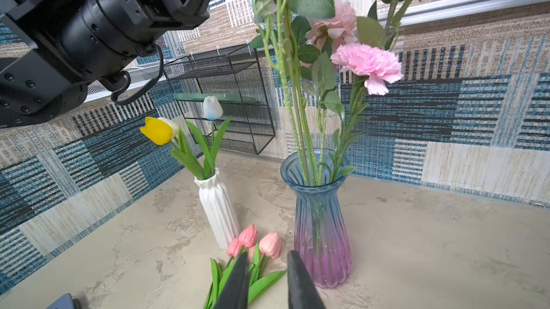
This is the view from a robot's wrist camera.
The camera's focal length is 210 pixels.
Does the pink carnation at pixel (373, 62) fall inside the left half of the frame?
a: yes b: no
b
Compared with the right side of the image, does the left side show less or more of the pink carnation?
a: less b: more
a
